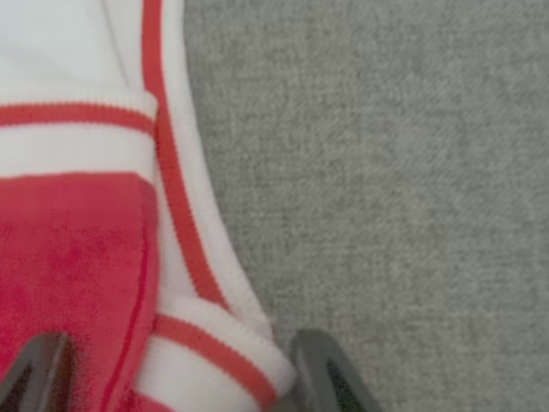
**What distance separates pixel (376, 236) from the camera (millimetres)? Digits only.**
110

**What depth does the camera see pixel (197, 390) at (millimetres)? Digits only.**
93

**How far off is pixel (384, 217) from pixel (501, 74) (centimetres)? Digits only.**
3.4

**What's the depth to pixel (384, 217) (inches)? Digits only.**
4.4

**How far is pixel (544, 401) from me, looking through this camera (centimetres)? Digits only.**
10.1

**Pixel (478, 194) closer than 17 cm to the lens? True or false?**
True

